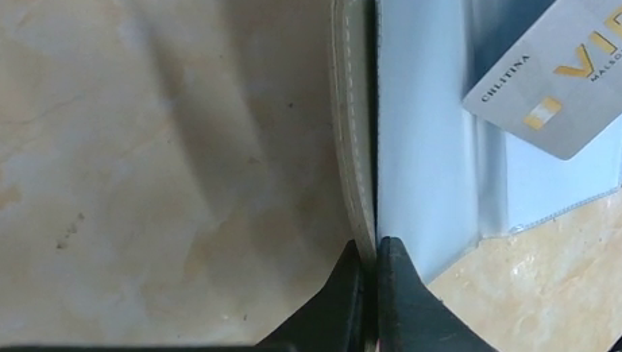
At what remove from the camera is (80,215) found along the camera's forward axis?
5.23 inches

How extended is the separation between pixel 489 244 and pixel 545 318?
0.06 m

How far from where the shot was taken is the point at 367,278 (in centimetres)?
12.0

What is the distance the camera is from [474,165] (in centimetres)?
17.8

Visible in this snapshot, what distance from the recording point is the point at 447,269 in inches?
7.28

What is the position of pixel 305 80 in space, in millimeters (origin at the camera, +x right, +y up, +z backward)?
(-1, 25, -152)

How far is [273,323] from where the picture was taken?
6.56 inches

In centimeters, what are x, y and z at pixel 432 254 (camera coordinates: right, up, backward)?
(3.7, -2.3, -17.2)

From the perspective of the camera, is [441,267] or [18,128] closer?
[18,128]

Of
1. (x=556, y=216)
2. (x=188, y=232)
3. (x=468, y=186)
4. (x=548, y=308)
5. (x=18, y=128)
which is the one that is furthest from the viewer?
(x=548, y=308)

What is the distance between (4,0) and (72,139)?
0.03m

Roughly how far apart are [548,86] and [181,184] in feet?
0.35

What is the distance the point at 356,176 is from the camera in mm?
131

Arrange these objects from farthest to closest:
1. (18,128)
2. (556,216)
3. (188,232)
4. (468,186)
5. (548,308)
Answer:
(548,308) → (556,216) → (468,186) → (188,232) → (18,128)

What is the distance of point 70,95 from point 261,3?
0.05 meters

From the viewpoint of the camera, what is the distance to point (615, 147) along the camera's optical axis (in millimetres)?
212

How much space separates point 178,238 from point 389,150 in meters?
0.06

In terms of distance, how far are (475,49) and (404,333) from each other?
10.5cm

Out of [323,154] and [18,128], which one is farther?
[323,154]

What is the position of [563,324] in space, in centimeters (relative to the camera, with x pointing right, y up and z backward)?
(11.3, -6.6, -24.9)

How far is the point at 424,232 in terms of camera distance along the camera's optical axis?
0.17 meters

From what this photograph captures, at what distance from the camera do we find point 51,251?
132 millimetres

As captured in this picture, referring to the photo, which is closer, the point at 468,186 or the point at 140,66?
the point at 140,66
